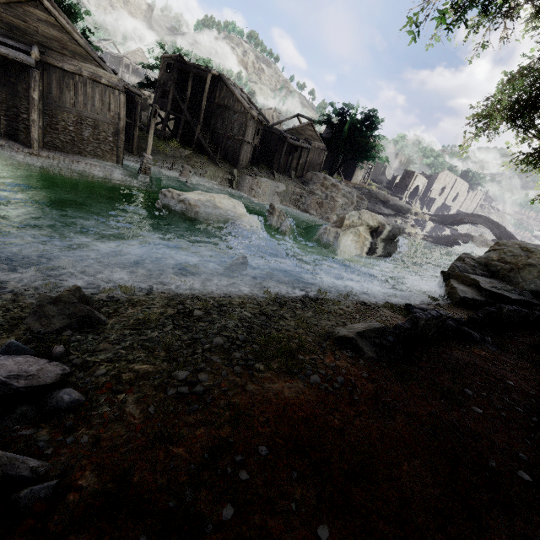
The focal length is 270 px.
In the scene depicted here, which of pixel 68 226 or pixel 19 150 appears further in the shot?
pixel 19 150

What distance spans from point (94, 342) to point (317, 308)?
5588mm

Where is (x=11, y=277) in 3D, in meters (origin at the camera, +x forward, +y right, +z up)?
(6.76, -6.47, -0.18)

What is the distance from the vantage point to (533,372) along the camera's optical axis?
6723 mm

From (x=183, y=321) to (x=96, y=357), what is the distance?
1956mm

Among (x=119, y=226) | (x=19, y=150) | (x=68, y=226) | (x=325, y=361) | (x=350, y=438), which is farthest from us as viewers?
(x=19, y=150)

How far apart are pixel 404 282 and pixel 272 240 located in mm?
8852

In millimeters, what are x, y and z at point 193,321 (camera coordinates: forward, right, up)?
(6105, -1727, -1173)

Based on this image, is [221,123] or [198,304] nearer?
[198,304]

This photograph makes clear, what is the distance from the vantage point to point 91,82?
1873cm

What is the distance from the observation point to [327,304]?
364 inches

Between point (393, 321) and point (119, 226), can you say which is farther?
point (119, 226)

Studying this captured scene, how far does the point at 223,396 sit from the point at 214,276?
642 centimetres

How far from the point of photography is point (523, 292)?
1298 cm

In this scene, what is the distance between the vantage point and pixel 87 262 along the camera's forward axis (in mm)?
8766

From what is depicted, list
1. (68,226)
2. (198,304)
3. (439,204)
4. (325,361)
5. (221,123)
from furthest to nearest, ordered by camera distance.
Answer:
1. (439,204)
2. (221,123)
3. (68,226)
4. (198,304)
5. (325,361)

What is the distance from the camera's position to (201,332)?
5734 mm

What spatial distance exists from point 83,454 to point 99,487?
0.46 metres

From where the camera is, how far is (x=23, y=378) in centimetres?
322

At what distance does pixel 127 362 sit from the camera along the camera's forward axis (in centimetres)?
436

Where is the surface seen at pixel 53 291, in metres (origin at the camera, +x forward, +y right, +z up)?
(6.43, -5.15, -0.51)

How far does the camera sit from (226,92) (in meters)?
32.4

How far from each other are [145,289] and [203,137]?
30.7 metres
